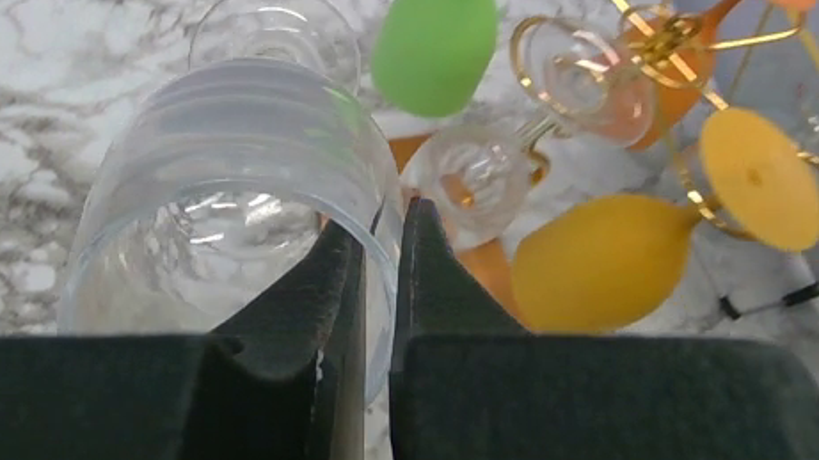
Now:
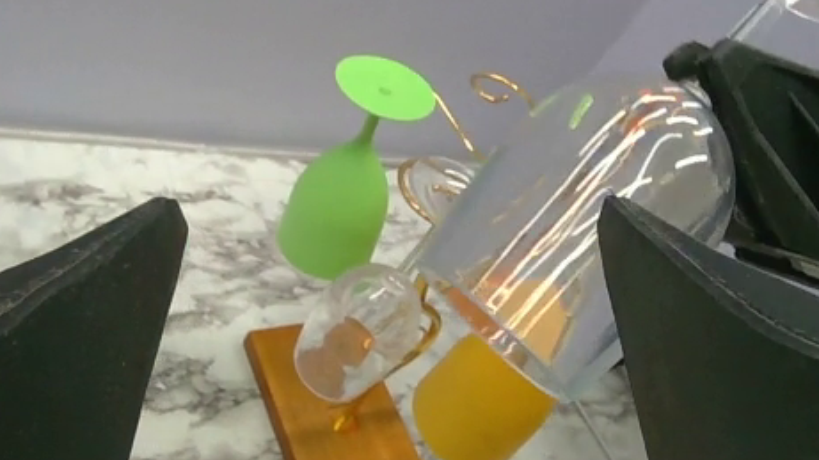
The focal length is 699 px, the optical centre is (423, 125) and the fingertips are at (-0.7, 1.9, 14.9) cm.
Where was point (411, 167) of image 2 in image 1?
[530, 30]
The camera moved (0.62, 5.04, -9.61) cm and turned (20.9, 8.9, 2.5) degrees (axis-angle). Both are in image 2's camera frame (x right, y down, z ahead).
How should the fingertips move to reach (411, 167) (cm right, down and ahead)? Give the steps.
Same point in image 1: (530, 30)
Lens distortion: small
Without the rotation = (530, 30) rotated by (-20.9, -8.9, -2.5) degrees = (422, 286)
Parallax in y = 286 - 167 = 119 px
Pixels from centre = 286 - 125 = 161 px
Depth = (focal length * move down - pixels from centre * move ahead) / parallax = (699 * 5.04 - 161 * (-9.61)) / 119 = (3522.96 - (-1547.21)) / 119 = 5070.17 / 119 = 42.6 cm
Right of the camera = (x - centre x) * depth / focal length = (411 - 423) * 42.6 / 699 = -0.7 cm
Down from the camera = (y - centre y) * depth / focal length = (167 - 125) * 42.6 / 699 = 2.6 cm
From the fingertips = (right, down, depth) - fingertips = (-0.7, 2.6, 42.6) - (-0.7, 1.9, 14.9) = (0.0, 0.7, 27.7) cm
Between the fingers? no
